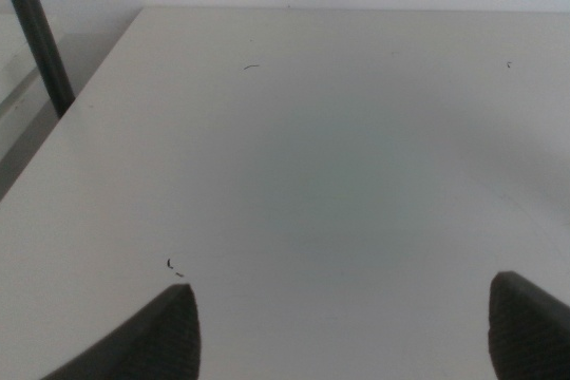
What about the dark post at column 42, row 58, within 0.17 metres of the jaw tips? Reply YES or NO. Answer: NO.
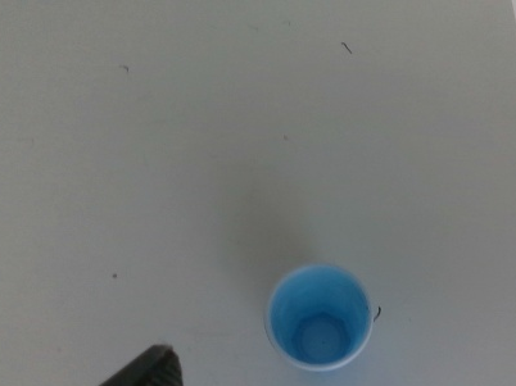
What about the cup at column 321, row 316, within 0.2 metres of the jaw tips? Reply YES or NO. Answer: NO.
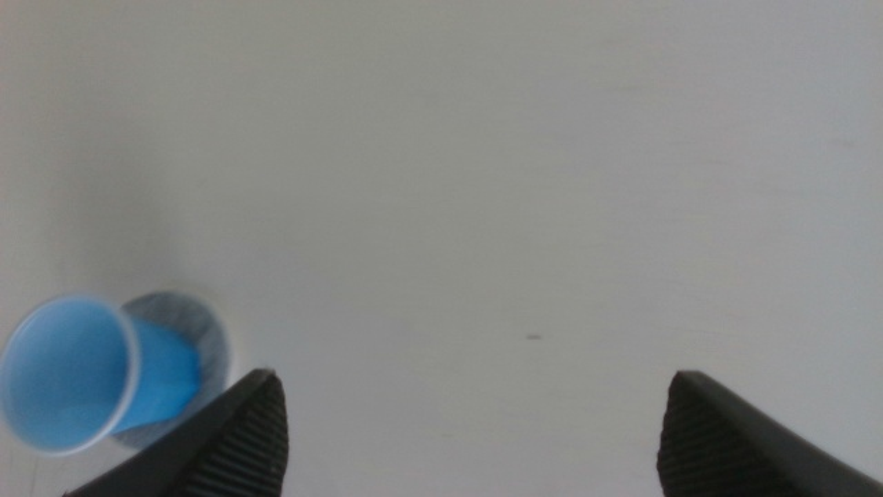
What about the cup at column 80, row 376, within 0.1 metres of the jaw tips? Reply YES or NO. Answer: NO.
